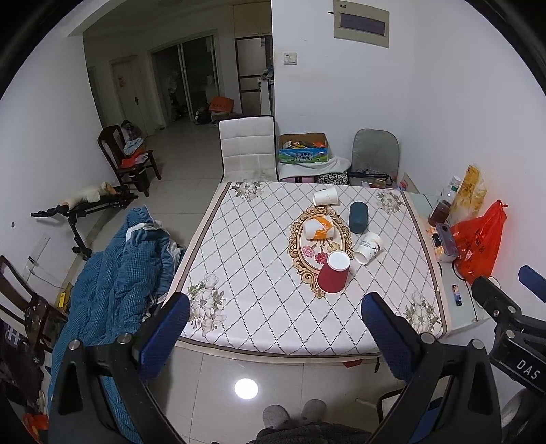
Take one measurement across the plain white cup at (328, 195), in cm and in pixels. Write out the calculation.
Real size ≈ 10.3 cm
Edges: (312, 197), (338, 195)
Size in pixels = √((338 - 312)² + (197 - 195)²) = 26 px
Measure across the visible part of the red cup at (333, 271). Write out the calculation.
Real size ≈ 7.3 cm
Edges: (321, 267), (347, 276)
Size in pixels = √((347 - 321)² + (276 - 267)²) = 28 px
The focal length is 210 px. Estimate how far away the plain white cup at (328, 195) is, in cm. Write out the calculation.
Distance = focal length · real size / size in pixels = 210 · 10.3 / 26 = 83.2 cm
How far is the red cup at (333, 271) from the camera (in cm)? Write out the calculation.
Distance = focal length · real size / size in pixels = 210 · 7.3 / 28 = 54.8 cm
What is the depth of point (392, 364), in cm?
7.6
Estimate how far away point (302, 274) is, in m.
0.619
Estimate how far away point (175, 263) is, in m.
1.090
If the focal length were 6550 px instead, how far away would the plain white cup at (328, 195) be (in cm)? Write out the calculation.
Distance = focal length · real size / size in pixels = 6550 · 10.3 / 26 = 2594.8 cm
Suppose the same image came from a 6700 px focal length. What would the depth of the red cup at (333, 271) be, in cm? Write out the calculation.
Distance = focal length · real size / size in pixels = 6700 · 7.3 / 28 = 1746.8 cm
